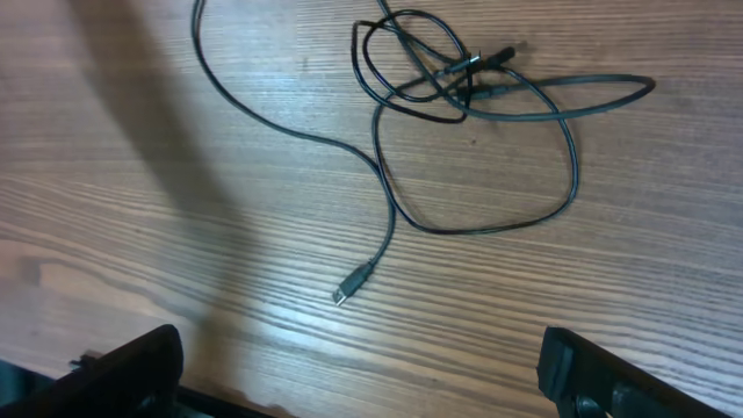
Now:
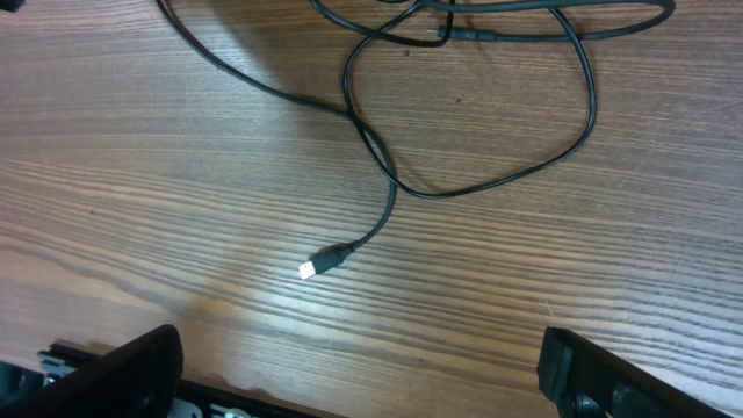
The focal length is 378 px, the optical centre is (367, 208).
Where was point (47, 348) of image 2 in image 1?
[77, 359]
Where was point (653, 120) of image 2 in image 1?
[644, 163]
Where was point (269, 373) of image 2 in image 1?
[288, 390]
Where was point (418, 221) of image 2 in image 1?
[435, 247]
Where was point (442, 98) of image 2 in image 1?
[459, 139]
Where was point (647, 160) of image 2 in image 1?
[641, 198]
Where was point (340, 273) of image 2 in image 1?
[361, 294]
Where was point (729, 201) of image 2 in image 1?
[717, 237]
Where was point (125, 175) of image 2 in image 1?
[171, 198]
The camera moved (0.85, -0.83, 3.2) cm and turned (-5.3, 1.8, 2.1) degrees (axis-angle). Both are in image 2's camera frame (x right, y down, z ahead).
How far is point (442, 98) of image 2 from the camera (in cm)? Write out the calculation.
Match in image 1: (459, 139)
Lens distortion: small
Without the rotation = (459, 139) rotated by (5.3, -1.8, -2.1) degrees = (445, 100)
Parallax in x = 445 − 442 = 3 px, too small to triangulate
Estimated depth ≈ 24.8 cm
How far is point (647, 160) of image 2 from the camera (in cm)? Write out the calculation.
Match in image 1: (641, 198)
Lens distortion: small
Without the rotation = (641, 198) rotated by (5.3, -1.8, -2.1) degrees = (624, 154)
Parallax in x = 624 − 647 = -23 px
Pixels from centre = 624 − 367 = 257 px
Depth = (focal length × move right − pixels from centre × move ahead) ÷ parallax = (378 × 0.85 − 257 × 3.2) ÷ (-23) = (321.3 − 822.4) ÷ (-23) = -501.1 ÷ (-23) = 21.8 cm
